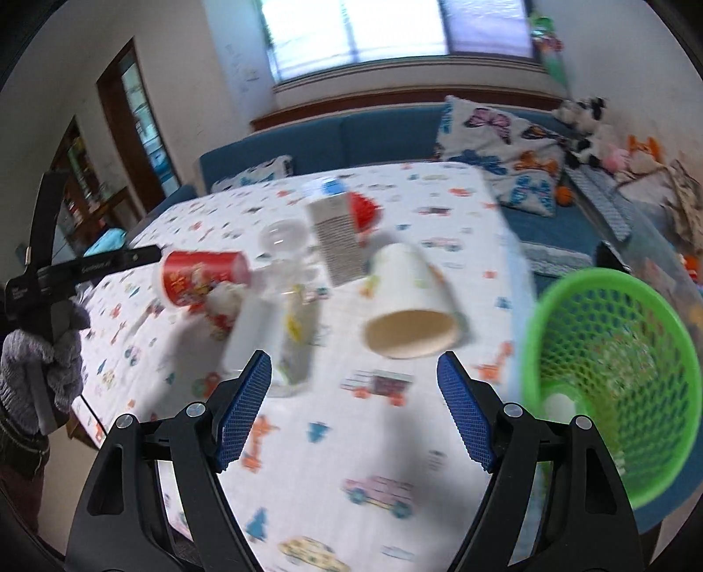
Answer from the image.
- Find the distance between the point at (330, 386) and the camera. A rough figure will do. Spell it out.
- two hundred sixteen millimetres
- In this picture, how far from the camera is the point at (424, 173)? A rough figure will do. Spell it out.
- five hundred five millimetres
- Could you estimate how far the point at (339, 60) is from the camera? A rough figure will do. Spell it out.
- one thousand five hundred ten millimetres
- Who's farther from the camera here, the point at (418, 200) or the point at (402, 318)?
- the point at (418, 200)
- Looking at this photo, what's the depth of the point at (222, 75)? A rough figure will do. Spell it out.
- one thousand one hundred sixty-nine millimetres
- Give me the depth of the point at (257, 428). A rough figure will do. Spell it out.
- one hundred ninety-six millimetres
